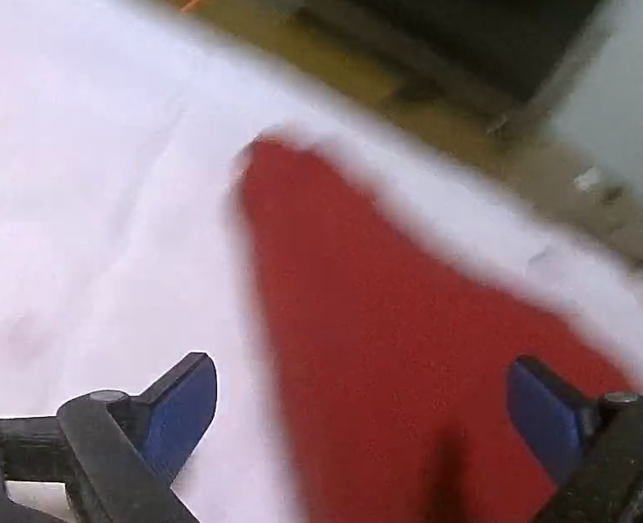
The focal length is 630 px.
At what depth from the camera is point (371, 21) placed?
0.94 m

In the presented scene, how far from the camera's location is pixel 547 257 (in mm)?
537

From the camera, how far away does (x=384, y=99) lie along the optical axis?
908mm

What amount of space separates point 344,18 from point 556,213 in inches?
17.80

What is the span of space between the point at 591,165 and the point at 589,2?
1.540 ft

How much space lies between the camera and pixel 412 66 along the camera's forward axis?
1.01 m

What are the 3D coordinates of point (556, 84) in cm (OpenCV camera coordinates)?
(44.8, -33.6, 112.8)

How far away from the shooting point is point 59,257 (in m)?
0.21

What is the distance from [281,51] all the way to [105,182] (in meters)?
0.65

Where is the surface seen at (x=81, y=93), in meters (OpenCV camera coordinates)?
(-0.118, -0.079, 0.286)

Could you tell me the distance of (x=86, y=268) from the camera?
8.63 inches

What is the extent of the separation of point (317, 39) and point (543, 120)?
0.63 meters

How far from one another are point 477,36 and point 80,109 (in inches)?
32.28

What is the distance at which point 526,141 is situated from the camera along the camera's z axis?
1.14 m

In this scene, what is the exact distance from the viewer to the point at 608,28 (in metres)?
1.09

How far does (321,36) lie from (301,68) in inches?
6.23

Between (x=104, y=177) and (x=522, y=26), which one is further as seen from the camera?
(x=522, y=26)

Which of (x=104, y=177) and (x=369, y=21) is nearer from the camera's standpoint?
(x=104, y=177)

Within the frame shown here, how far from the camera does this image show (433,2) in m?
0.92

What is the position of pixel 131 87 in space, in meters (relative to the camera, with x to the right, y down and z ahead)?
(-0.106, -0.093, 0.330)
